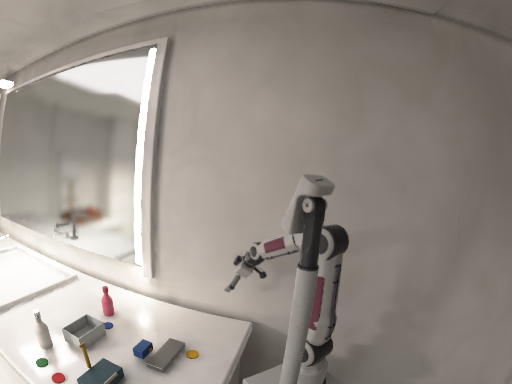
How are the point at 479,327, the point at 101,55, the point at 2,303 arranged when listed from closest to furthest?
the point at 2,303 < the point at 479,327 < the point at 101,55

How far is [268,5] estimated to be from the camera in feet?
3.71

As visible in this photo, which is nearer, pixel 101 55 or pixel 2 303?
pixel 2 303

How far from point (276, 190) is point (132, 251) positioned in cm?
90.8

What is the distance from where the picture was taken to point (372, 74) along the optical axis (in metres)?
1.06

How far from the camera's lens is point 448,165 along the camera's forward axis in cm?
100.7

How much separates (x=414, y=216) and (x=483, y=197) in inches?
17.31

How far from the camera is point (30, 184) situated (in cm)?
158.9

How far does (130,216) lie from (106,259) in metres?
0.41

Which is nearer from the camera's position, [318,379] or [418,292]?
[318,379]

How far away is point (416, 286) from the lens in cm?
107.4

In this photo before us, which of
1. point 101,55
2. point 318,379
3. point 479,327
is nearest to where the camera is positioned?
point 318,379

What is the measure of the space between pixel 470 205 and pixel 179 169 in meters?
1.52

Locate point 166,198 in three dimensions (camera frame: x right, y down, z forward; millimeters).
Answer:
(-476, 35, 1318)

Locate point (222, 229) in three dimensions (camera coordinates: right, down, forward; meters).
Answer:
(-0.166, 0.186, 1.263)

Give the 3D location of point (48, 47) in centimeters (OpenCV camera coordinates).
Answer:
(-171.5, -119.4, 140.6)

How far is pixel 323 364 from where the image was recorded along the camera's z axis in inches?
29.59

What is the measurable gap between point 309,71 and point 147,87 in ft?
2.82

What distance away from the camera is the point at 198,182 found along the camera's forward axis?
1.27 meters

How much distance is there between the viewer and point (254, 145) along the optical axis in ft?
3.94

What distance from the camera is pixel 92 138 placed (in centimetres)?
138.6

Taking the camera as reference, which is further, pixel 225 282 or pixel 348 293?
pixel 225 282

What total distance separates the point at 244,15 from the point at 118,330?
5.604 feet
